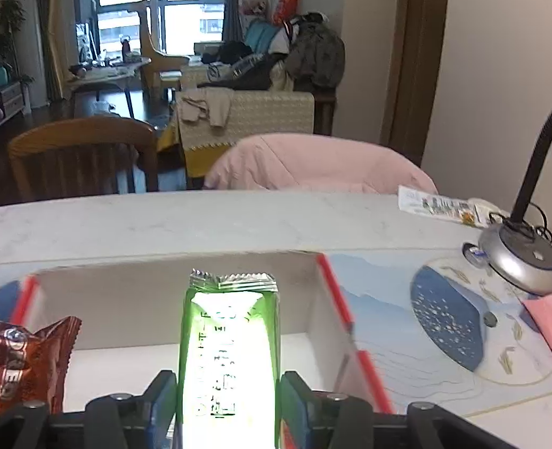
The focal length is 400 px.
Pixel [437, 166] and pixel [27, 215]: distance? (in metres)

1.09 metres.

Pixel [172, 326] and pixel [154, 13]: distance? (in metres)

4.85 metres.

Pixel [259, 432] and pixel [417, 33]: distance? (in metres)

2.36 metres.

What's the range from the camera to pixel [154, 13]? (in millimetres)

4196 millimetres.

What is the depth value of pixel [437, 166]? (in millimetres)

1153 millimetres.

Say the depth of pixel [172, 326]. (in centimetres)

38 centimetres.

